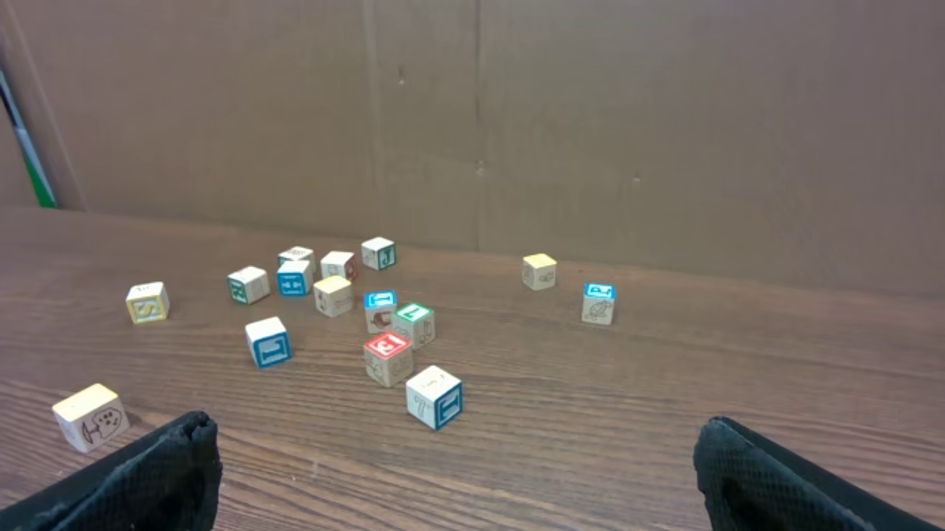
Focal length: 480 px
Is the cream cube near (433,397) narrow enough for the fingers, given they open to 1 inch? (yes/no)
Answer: no
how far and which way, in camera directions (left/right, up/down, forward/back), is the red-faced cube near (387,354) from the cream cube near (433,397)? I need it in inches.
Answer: 1.6 inches left / 0.8 inches up / 1.9 inches forward
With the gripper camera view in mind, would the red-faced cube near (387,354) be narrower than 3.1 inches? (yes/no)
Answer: yes
